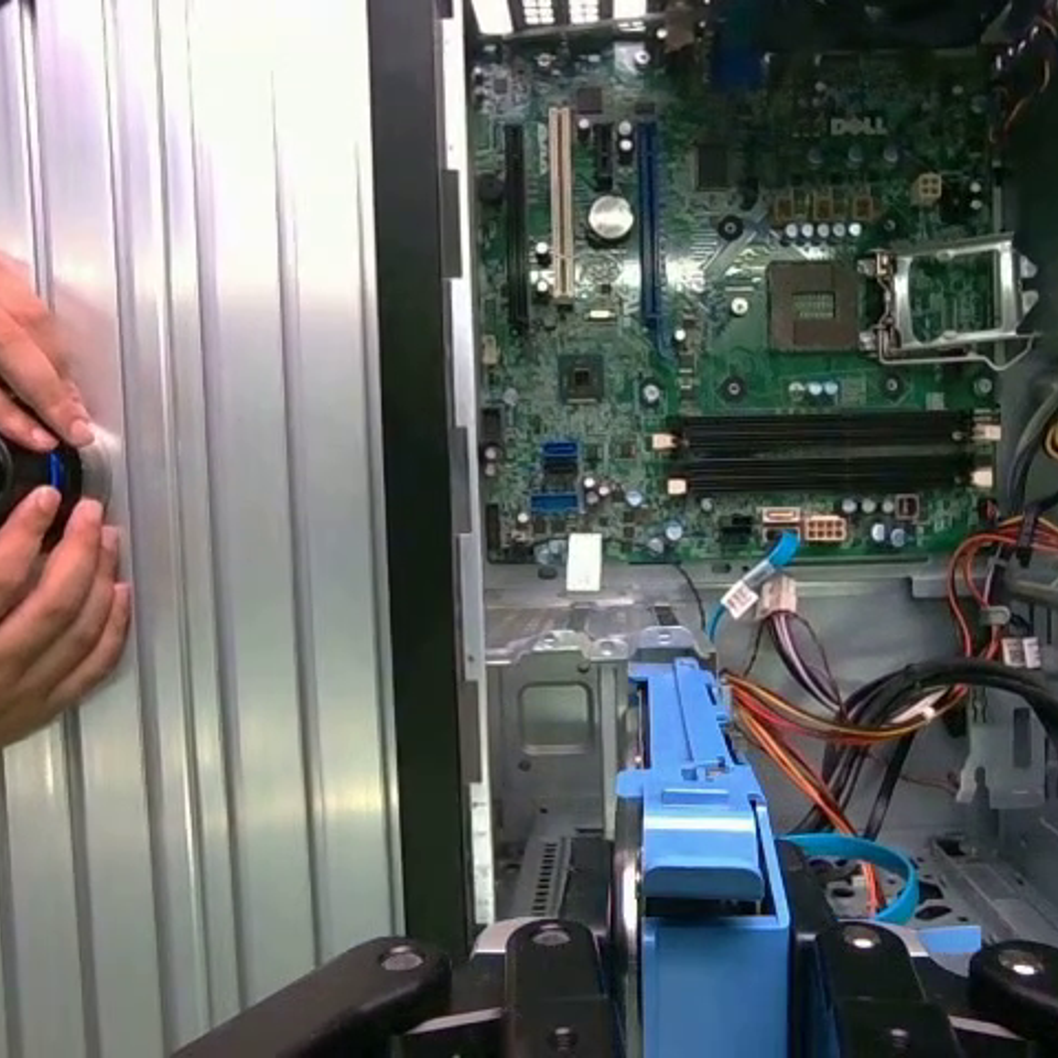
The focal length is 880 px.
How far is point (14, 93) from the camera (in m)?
0.419
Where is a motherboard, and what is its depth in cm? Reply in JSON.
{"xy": [688, 232], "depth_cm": 41.0}
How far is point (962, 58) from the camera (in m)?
0.403
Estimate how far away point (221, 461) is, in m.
0.431
